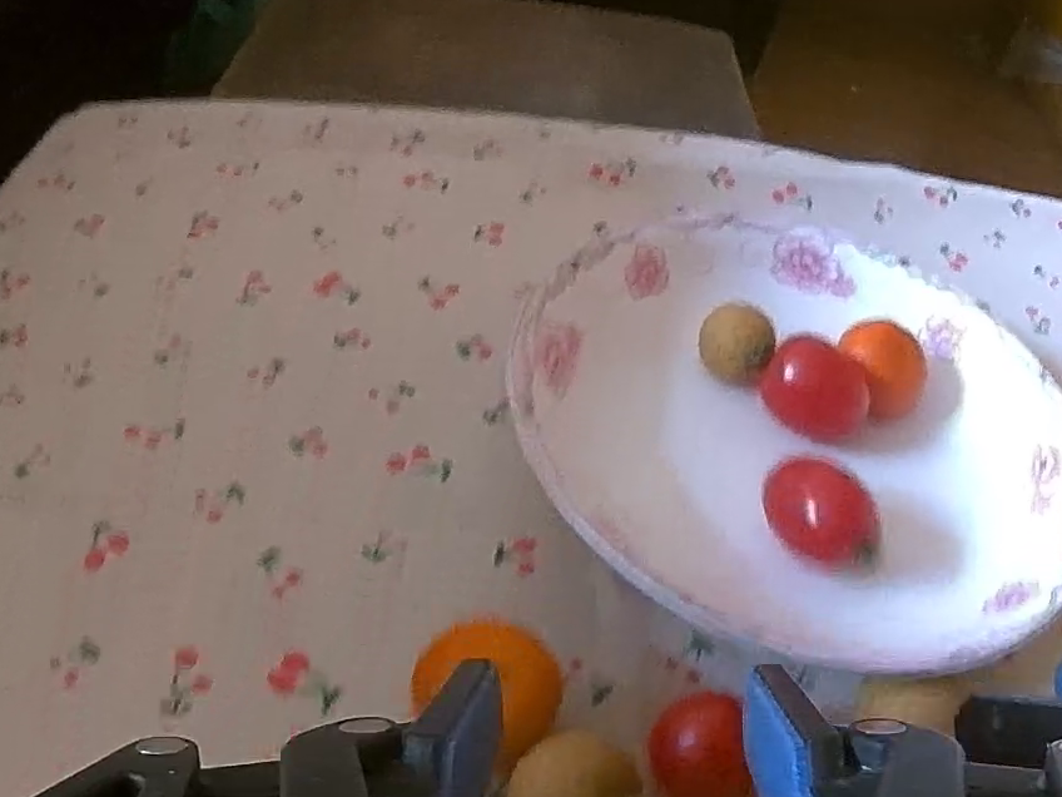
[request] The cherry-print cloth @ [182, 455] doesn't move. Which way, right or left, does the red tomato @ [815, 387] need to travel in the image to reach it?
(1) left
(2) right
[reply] (1)
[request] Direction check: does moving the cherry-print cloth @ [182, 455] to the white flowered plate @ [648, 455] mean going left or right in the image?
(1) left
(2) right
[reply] (2)
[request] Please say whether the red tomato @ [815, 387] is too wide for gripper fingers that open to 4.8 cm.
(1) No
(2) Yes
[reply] (1)
